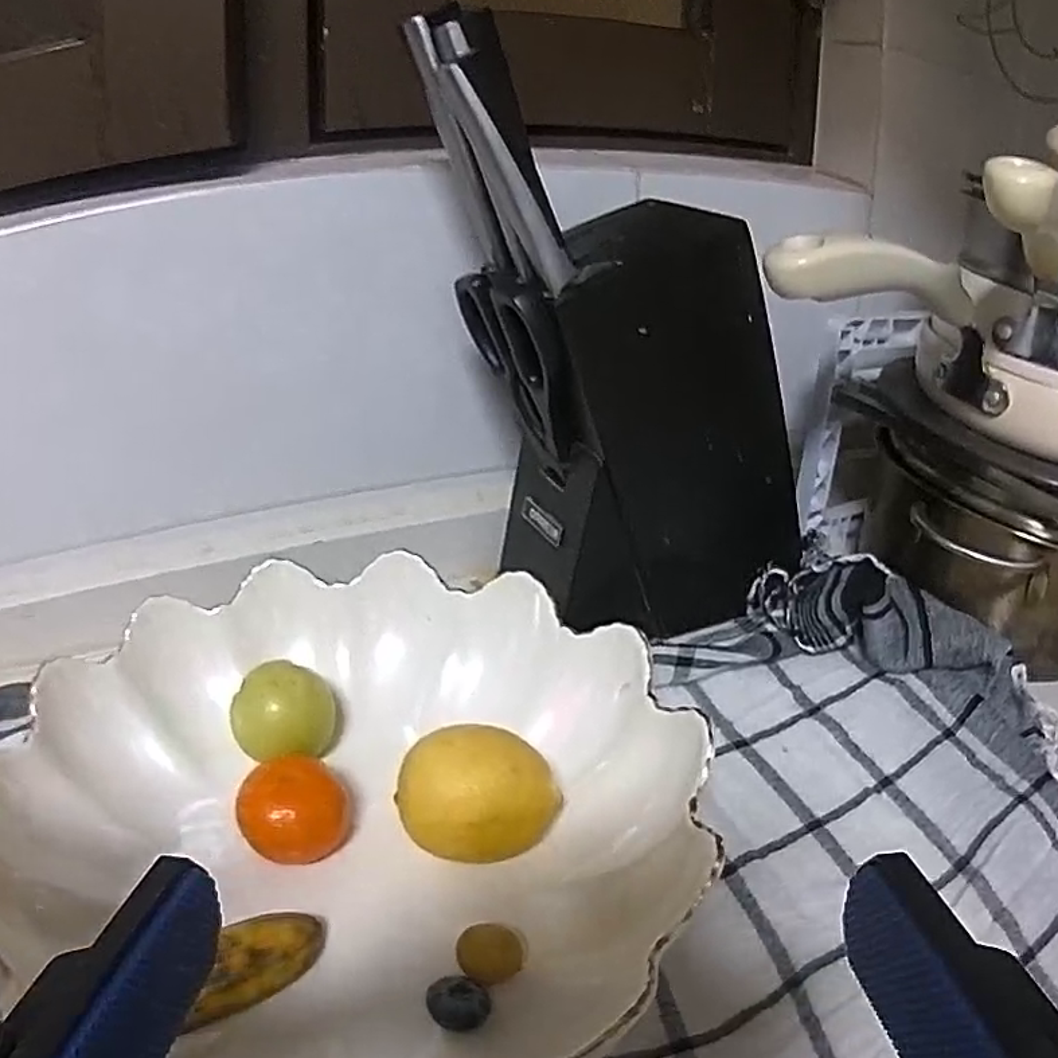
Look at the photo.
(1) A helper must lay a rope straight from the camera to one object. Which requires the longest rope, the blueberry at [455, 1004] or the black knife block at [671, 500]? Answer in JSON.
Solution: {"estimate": "the black knife block"}
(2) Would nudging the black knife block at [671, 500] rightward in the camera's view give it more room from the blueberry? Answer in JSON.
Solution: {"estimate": "yes"}
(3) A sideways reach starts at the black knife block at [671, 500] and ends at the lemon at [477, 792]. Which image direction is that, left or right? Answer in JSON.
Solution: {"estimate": "left"}
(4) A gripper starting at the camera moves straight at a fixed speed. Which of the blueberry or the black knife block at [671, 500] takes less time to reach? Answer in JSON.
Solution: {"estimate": "the blueberry"}
